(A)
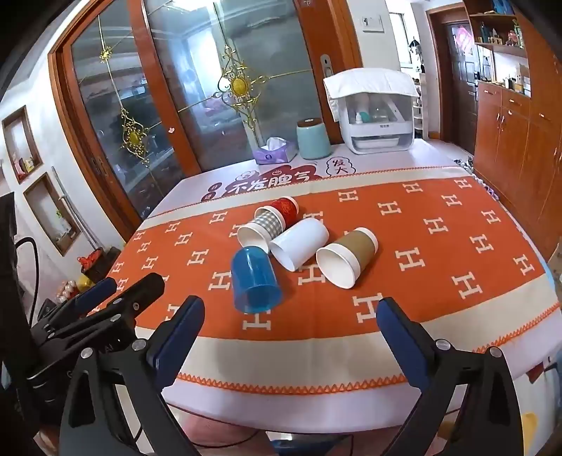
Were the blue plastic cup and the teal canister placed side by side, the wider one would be the teal canister.
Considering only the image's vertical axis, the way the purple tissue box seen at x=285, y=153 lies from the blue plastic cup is up.
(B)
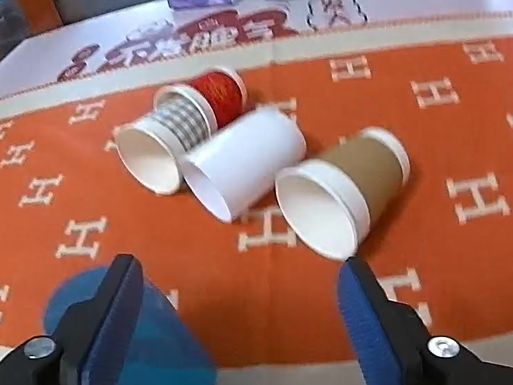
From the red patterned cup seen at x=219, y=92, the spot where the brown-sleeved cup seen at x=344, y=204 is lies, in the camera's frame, 83 mm to the right, 93 mm down and 150 mm back.
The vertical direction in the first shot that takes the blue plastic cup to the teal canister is up.
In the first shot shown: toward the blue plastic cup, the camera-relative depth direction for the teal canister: closer
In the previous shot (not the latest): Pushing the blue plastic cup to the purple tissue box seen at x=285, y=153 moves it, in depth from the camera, farther
